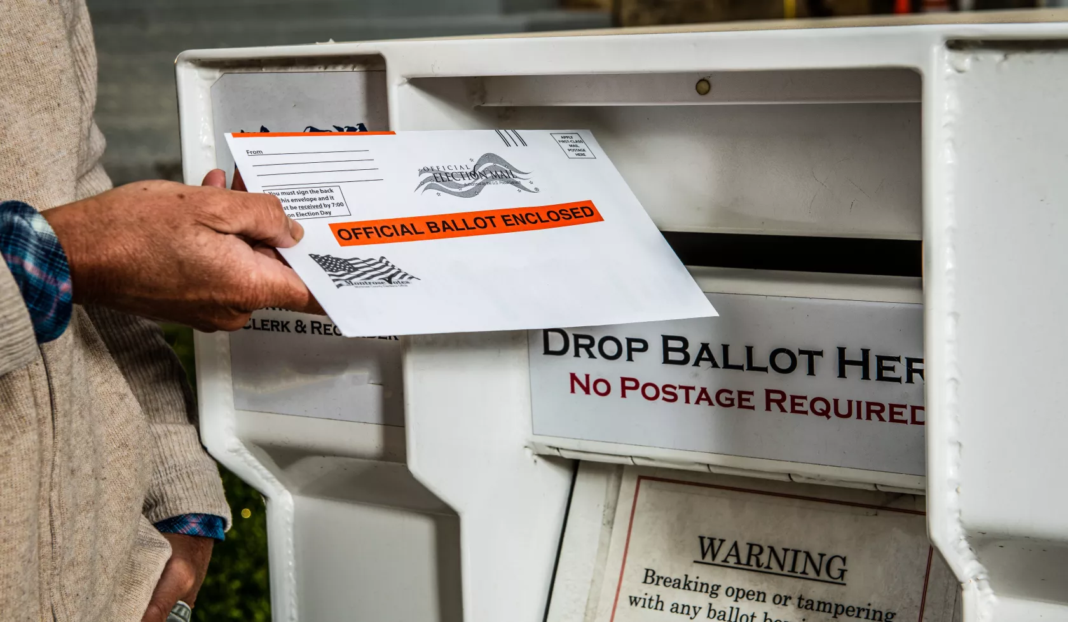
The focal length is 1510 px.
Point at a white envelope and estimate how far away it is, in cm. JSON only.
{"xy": [466, 229], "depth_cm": 83.8}
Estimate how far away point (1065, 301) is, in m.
0.73
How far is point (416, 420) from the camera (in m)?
0.92
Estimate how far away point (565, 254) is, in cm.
84.8
